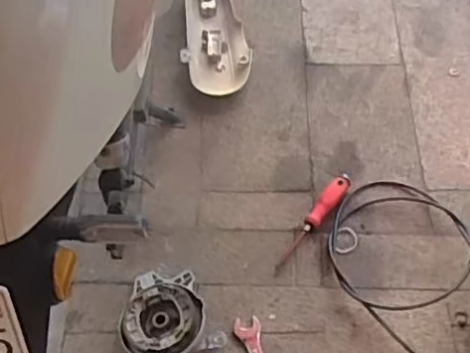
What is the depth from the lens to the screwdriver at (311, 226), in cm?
108.8
